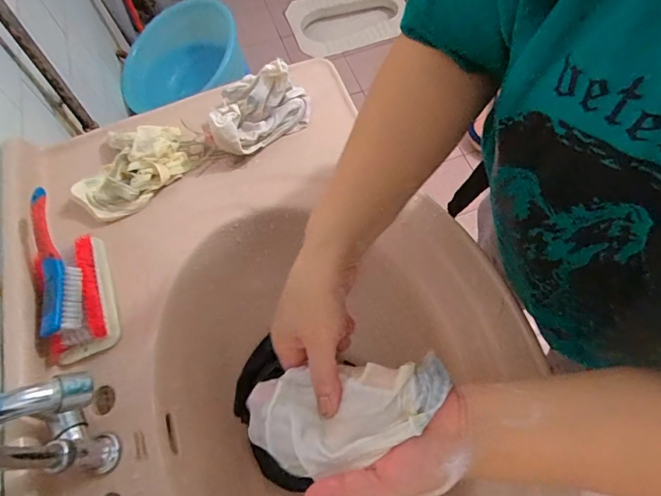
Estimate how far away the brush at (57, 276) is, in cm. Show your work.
Edge pixels: (42, 188), (51, 340)
Physical size across the line of sight ~ 15.6 cm
Size in the image = sqrt((51 - 42)**2 + (340 - 188)**2) = 152 px
Focal length ~ 440 px
Distance = focal length * physical size / size in the image = 440 * 15.6 / 152 = 45.2 cm
